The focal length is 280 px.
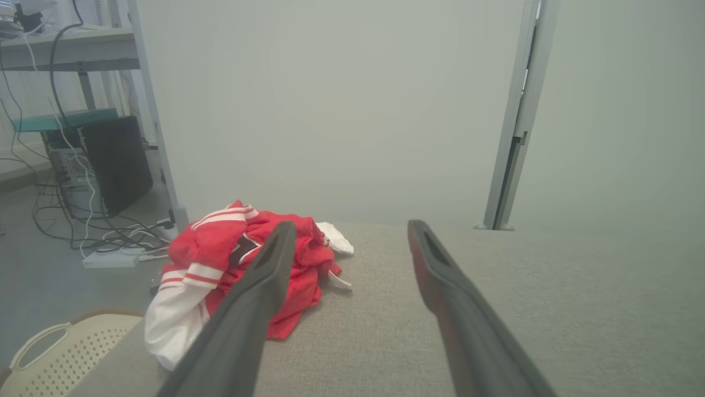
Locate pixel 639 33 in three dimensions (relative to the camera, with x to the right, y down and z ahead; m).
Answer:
(0.629, -0.364, 0.578)

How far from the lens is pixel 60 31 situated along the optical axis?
76.4 centimetres

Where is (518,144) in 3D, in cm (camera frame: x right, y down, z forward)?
(42.2, -13.9, 70.9)

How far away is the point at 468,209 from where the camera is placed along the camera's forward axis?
2.549 ft

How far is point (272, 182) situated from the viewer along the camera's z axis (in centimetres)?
83.2

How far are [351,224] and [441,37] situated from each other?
48.6 cm

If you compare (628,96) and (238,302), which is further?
(628,96)

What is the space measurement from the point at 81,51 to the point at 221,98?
1.591 feet

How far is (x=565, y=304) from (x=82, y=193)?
1744 millimetres

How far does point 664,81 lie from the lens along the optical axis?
598 mm

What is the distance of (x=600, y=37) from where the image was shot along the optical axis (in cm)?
59.6

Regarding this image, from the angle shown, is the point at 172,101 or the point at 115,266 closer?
the point at 172,101

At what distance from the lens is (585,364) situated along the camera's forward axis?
22.4cm

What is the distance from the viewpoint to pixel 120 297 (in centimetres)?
86.7

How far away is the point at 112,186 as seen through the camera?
4.476ft

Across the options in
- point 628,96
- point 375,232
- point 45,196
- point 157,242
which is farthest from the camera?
point 45,196

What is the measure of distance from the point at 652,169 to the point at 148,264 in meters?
1.606

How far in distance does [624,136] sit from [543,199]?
230 mm

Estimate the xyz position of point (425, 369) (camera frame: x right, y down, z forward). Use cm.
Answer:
(6.1, 14.3, 22.7)

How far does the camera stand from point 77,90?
1.468 meters

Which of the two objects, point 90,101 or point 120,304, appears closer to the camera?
point 120,304

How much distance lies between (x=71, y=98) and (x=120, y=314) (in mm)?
1557

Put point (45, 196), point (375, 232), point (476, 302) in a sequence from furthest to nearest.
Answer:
1. point (45, 196)
2. point (375, 232)
3. point (476, 302)
